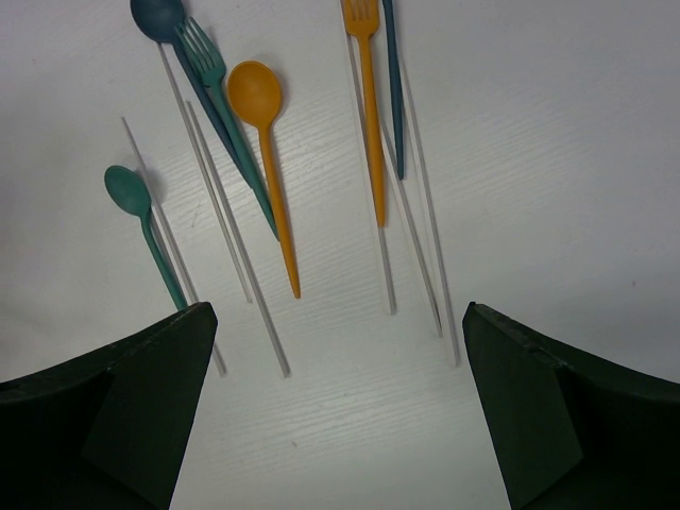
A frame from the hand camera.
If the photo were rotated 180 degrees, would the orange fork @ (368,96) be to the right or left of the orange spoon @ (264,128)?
left

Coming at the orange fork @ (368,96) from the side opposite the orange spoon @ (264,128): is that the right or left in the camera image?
right

